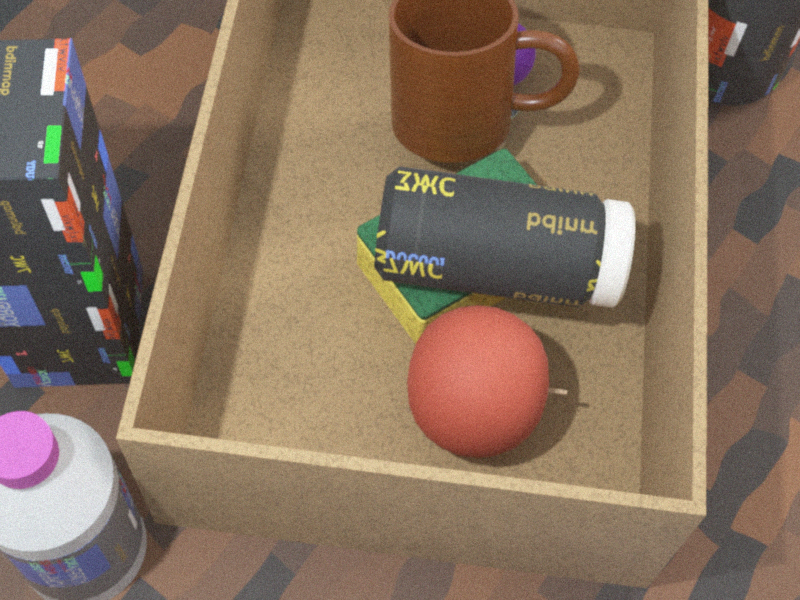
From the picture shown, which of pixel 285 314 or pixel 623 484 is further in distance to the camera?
pixel 285 314

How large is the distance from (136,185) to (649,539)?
37.5 centimetres

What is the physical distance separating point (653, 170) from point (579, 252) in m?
0.15

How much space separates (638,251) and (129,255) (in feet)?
0.98

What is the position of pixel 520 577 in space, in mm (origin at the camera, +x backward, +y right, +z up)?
(-630, 63, -145)

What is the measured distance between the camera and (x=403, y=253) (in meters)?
0.62

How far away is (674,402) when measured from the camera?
59.1 centimetres

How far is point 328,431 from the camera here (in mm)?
662

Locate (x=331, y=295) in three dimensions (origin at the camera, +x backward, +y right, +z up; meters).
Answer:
(-0.702, -0.040, 0.003)

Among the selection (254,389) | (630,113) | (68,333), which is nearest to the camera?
(68,333)

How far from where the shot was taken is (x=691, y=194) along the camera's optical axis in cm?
61.4

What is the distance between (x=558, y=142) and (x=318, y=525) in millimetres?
297

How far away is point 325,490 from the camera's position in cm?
55.8

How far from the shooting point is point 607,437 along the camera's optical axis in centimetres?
66.6

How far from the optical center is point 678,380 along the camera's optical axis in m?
0.59

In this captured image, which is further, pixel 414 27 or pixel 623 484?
pixel 414 27

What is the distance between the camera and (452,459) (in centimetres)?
65.7
